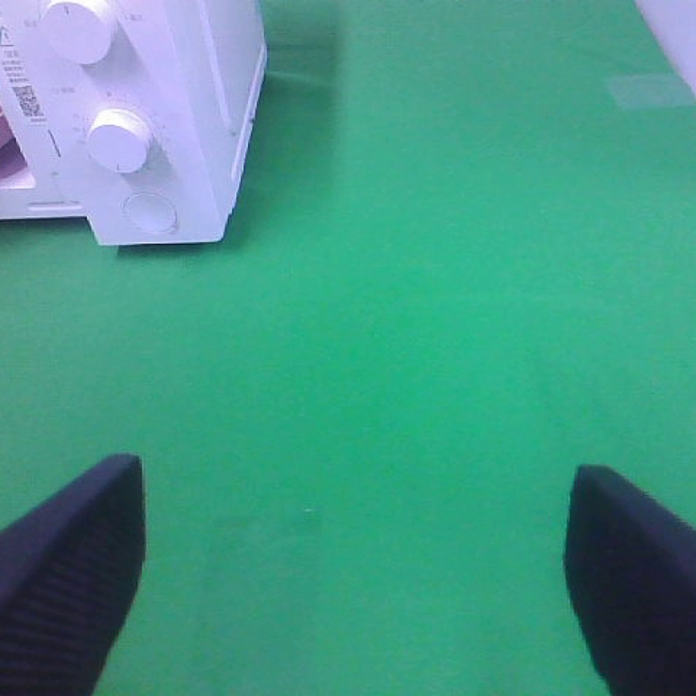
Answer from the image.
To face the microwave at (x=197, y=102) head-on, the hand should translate 9.6cm left and 3.7cm up.
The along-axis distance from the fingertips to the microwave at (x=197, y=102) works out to 37.5cm.
